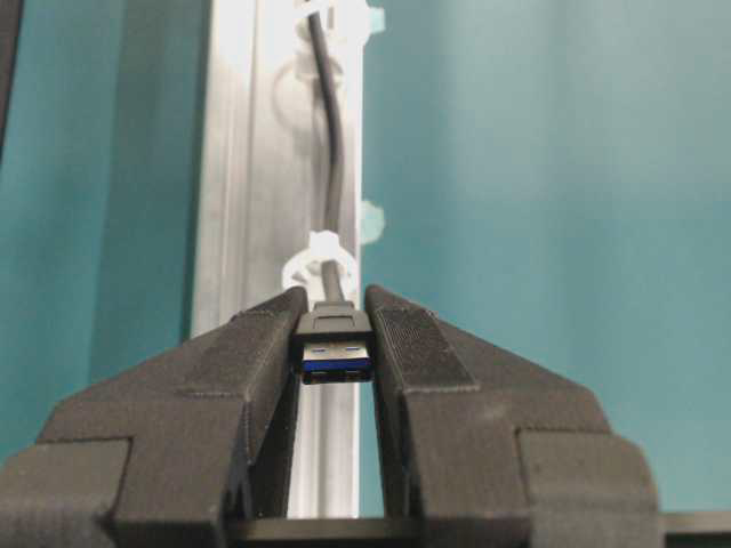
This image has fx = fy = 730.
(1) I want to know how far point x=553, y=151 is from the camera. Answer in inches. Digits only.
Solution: 11.9
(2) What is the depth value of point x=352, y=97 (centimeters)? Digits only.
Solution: 28.5
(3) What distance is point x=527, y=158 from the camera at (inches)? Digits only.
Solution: 11.9
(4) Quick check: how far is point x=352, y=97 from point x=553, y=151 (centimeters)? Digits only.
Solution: 8.7
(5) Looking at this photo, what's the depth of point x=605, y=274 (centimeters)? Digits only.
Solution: 28.9
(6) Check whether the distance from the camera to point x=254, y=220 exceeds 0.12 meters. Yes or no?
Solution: Yes.
